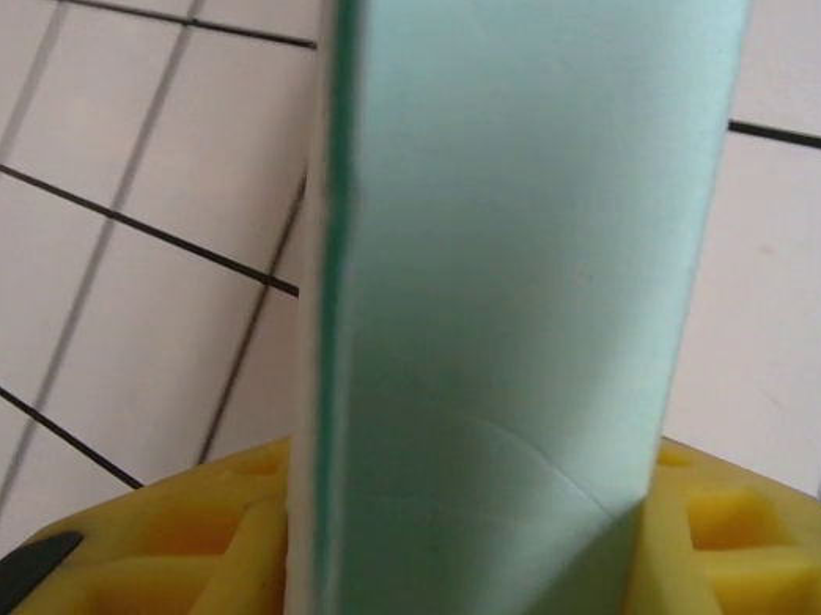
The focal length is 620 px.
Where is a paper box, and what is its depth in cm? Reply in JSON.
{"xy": [519, 222], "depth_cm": 6.0}
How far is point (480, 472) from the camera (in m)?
0.07
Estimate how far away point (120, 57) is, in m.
0.32
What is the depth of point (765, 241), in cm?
18.4
